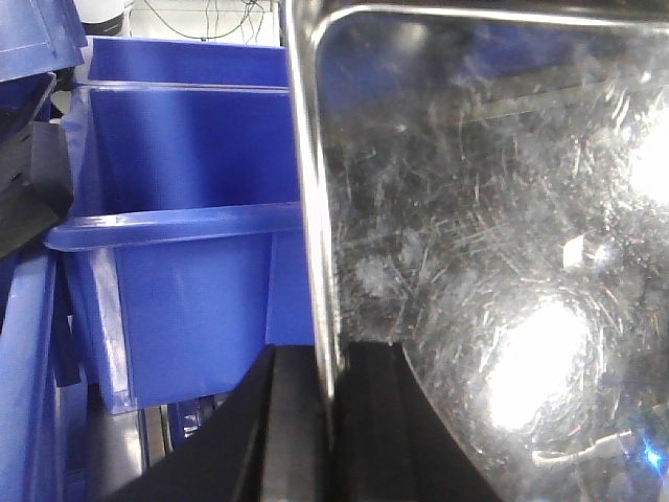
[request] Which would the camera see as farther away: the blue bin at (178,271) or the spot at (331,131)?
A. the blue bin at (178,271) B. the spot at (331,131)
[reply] A
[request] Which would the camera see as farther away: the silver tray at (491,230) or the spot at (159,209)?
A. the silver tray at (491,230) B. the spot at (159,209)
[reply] B
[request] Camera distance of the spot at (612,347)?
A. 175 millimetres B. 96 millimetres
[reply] A
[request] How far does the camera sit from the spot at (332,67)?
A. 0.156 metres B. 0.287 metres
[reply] A
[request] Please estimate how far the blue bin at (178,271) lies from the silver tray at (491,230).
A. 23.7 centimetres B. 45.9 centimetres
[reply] A
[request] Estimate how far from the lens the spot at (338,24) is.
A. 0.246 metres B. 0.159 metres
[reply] B
